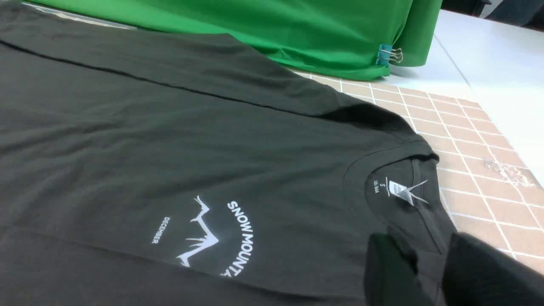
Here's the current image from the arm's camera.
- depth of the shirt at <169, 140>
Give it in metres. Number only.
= 0.391
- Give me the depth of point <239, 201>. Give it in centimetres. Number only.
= 33.8
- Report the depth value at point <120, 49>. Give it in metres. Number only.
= 0.516
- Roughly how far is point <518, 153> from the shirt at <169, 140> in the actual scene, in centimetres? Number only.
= 41.8
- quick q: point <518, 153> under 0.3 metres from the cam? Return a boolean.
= false
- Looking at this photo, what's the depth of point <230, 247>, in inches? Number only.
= 11.7
